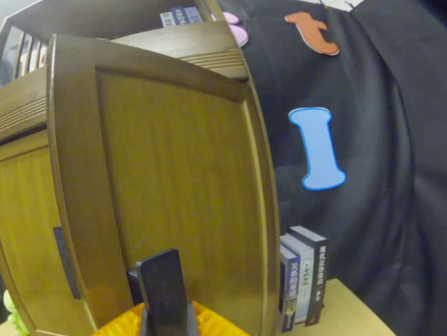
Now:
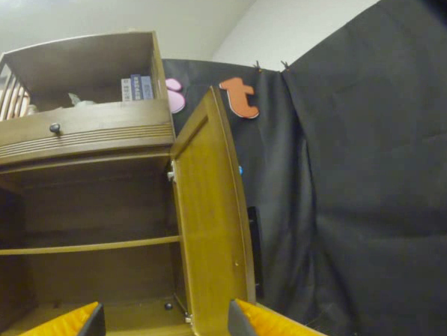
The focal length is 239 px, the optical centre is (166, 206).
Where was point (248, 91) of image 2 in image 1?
[321, 26]
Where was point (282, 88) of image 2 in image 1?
[357, 28]
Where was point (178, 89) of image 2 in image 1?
[236, 22]
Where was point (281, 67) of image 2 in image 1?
[347, 7]
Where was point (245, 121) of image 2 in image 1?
[325, 58]
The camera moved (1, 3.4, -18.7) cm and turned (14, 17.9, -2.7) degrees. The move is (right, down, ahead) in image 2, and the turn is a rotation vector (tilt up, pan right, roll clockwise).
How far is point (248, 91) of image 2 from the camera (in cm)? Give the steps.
In image 1: (321, 26)
Lens distortion: too large to triangulate
Depth by eye ≈ 106.8 cm
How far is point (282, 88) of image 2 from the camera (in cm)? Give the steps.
In image 1: (357, 28)
Lens distortion: too large to triangulate
Depth by eye ≈ 109.6 cm
